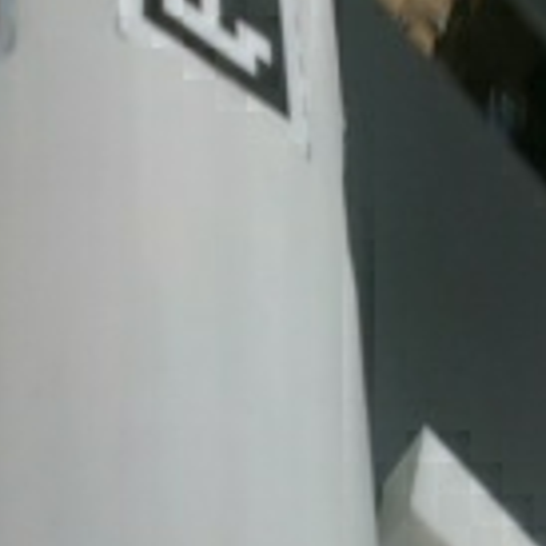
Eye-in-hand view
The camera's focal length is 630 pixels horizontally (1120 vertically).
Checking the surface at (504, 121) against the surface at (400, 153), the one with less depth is the surface at (400, 153).
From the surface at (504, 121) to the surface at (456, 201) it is 78 cm.
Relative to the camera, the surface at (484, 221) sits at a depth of 32 cm.
